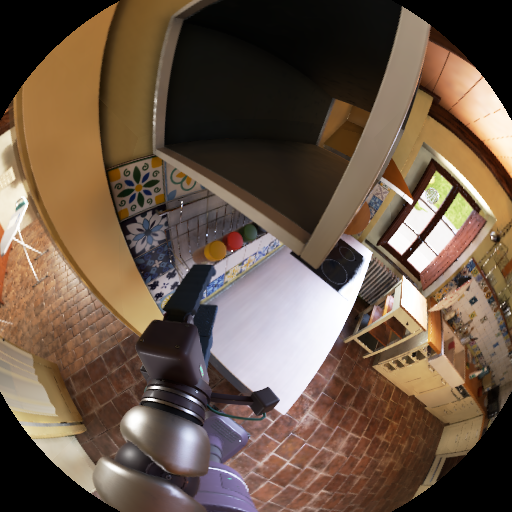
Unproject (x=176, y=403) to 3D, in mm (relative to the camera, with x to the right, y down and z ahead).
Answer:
(-65, 121, 96)

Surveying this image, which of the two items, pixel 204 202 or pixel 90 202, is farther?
pixel 204 202

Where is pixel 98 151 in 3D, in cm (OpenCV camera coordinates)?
(-21.2, -14.0, 13.5)

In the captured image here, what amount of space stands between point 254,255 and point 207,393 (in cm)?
74.7

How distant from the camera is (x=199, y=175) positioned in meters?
0.16

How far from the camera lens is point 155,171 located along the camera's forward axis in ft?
0.79

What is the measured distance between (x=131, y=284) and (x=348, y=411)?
7.040 ft

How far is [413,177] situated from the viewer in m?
1.11

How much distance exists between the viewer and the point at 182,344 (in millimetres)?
119

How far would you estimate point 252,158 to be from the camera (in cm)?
22.7

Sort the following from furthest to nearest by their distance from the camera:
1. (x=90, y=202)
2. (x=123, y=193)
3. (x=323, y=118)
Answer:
(x=323, y=118) > (x=123, y=193) > (x=90, y=202)

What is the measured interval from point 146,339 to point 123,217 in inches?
9.39

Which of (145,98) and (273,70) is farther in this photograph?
(273,70)

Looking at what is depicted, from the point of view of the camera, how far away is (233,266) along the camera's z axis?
752 millimetres

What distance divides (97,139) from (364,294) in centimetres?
254.8

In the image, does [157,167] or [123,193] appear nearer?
[123,193]

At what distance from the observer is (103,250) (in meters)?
0.23

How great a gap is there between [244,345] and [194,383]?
618 millimetres

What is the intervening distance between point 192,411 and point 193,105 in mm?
395

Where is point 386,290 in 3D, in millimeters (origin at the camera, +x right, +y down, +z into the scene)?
(1650, 436, 1748)

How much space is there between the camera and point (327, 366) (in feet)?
4.82

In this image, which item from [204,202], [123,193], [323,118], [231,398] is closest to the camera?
[231,398]

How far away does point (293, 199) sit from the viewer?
0.16m
